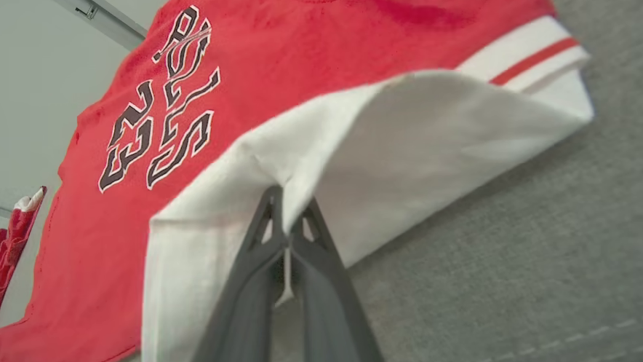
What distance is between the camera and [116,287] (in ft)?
0.71

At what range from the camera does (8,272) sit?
44.9 cm

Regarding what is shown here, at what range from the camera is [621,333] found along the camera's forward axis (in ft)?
0.32

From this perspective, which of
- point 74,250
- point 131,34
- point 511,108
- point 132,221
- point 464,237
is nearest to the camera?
point 511,108

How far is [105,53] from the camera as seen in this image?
2.479 feet

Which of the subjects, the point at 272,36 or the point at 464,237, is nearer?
the point at 464,237

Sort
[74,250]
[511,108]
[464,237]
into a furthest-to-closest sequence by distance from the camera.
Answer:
[74,250]
[464,237]
[511,108]

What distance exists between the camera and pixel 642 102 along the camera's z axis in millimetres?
96

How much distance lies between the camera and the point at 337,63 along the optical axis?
148 mm

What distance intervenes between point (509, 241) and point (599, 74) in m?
0.05

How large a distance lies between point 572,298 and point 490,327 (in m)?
0.02

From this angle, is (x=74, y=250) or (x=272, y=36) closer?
(x=272, y=36)

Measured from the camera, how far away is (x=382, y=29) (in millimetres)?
139

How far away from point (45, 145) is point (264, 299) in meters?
1.17

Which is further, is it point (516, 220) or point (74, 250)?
point (74, 250)

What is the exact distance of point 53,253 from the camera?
305 mm

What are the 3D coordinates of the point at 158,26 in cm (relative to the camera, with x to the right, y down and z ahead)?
(-14.1, -13.4, 29.2)

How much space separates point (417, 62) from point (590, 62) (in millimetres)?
46

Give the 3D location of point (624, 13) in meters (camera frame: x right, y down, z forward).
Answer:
(0.080, -0.044, 0.101)

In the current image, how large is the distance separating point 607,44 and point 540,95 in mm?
22

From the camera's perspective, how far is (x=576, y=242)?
0.10m

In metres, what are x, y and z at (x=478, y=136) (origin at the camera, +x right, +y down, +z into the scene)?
(0.040, -0.012, 0.098)

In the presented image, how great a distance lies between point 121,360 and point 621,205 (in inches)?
9.63
